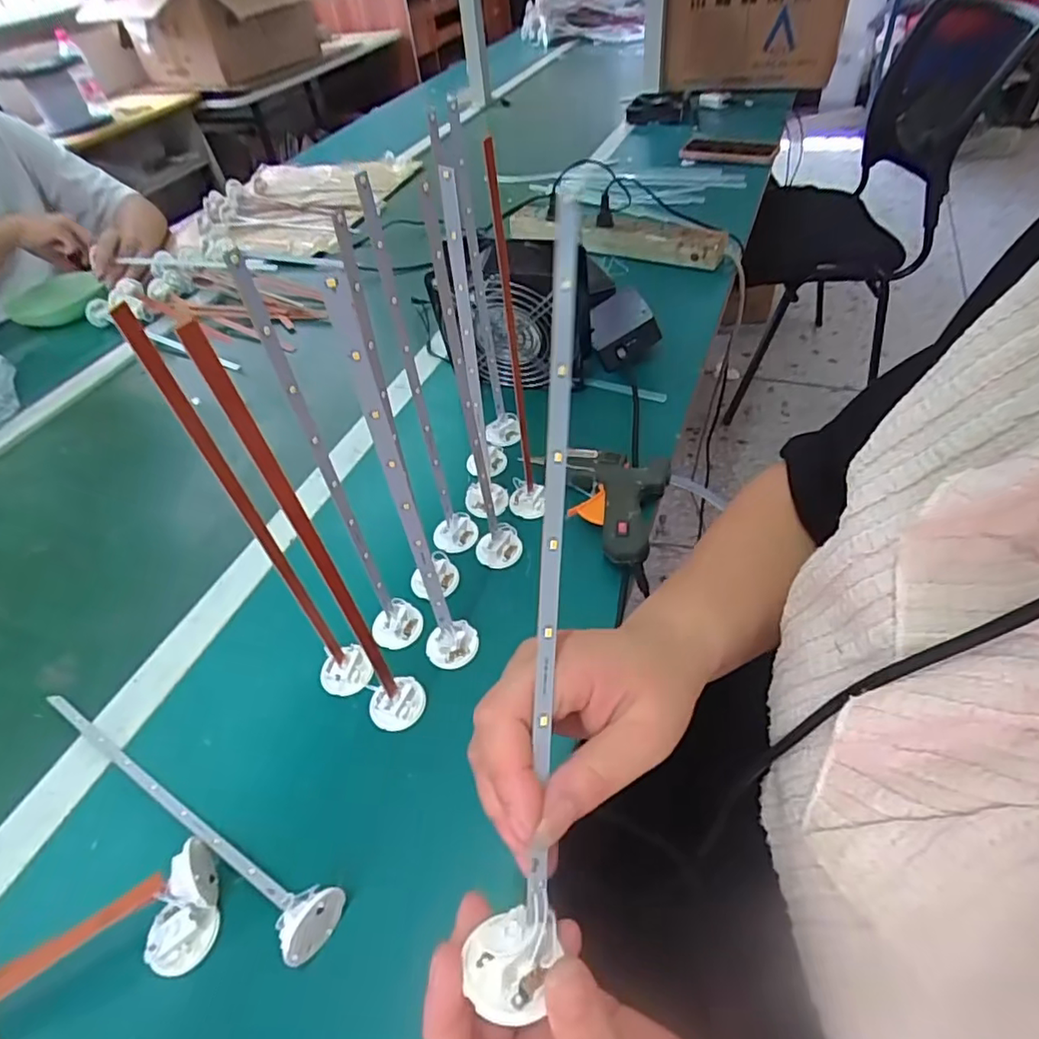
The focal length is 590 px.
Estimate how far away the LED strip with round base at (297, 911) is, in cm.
37.7
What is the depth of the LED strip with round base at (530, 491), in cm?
43.7
